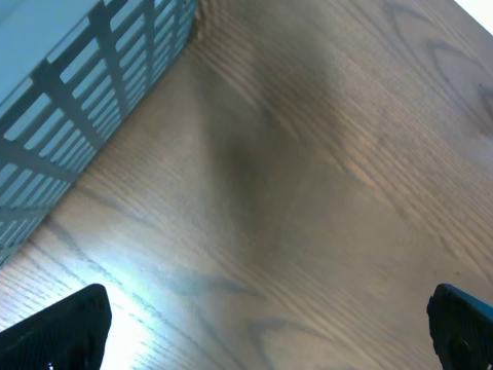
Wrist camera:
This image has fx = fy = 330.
**Question:** Left or right: which way must the jaws travel to line up with the grey slatted basket seen at column 4, row 178?
**Answer:** Left.

**Question:** Estimate how much forward motion is left before the fingertips draw even with the grey slatted basket seen at column 4, row 178. (in inches)
**Answer:** ~3.8 inches.

